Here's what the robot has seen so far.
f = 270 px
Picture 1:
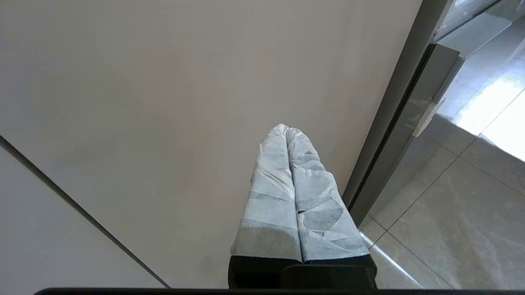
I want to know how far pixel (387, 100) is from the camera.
approx. 58.4 centimetres
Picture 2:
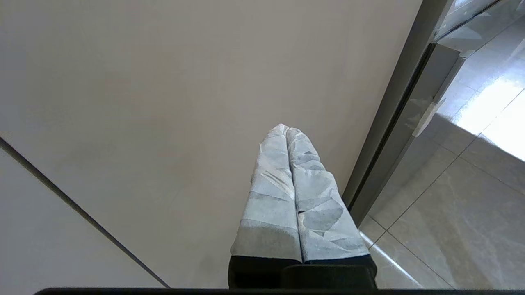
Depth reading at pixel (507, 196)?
approx. 114.1 centimetres
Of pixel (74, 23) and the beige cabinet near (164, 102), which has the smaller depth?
pixel (74, 23)
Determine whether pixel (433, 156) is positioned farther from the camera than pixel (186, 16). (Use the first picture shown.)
yep
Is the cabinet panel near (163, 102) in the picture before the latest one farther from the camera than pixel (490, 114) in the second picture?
nope
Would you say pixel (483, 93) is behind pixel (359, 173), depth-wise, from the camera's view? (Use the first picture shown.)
yep
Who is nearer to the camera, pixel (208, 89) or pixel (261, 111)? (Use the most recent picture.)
pixel (208, 89)
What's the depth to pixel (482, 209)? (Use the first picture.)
approx. 110.3 centimetres
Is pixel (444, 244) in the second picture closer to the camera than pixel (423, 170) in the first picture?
yep
